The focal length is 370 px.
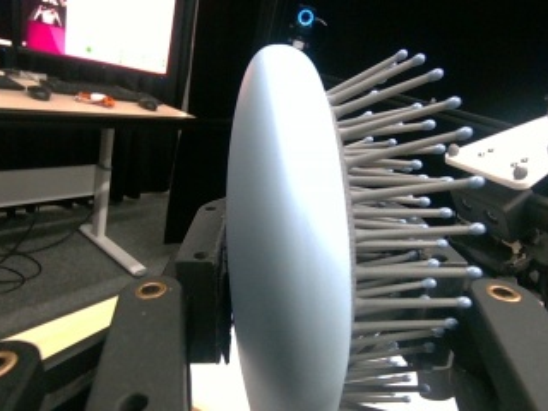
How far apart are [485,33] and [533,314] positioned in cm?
129.6

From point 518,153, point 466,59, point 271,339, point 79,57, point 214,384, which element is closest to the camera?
point 271,339

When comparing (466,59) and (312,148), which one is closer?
(312,148)

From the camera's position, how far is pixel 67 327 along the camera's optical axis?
45.5 centimetres

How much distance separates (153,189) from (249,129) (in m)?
2.381

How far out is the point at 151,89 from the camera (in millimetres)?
1726

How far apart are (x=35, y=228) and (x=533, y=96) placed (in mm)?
2047

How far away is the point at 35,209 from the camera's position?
1879 mm

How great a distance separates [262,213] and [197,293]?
26 millimetres

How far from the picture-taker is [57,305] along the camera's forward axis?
1.365 meters

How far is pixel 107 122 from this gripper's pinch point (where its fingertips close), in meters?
1.117

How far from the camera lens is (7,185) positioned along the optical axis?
1.426m

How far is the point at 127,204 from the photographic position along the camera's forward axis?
221.0 centimetres

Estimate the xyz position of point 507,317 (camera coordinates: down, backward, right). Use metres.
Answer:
(0.020, -0.066, 0.042)

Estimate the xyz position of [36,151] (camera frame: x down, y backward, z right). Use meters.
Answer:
(-0.223, -1.517, -0.980)

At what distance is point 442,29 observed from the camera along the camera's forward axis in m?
1.166

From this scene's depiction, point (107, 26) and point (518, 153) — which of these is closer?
point (518, 153)

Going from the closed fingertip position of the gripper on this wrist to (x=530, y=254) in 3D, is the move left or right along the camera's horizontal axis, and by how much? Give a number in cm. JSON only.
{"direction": "right", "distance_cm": 13.3}

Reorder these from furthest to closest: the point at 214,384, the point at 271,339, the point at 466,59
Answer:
the point at 466,59
the point at 214,384
the point at 271,339

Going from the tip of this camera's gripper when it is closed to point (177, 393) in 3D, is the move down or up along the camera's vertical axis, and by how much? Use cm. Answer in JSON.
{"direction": "down", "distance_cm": 1.8}

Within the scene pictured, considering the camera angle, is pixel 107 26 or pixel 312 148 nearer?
pixel 312 148

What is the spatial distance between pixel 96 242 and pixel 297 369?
1.896 m

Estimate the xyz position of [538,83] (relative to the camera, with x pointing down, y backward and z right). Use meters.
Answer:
(-0.342, -1.035, 0.738)

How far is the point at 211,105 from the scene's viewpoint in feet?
5.057

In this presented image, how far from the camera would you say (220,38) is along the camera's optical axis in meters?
1.468

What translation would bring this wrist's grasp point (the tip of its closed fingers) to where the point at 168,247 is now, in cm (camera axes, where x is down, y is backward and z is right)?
(20.7, -178.3, -54.7)

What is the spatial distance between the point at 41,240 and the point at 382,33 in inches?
65.82
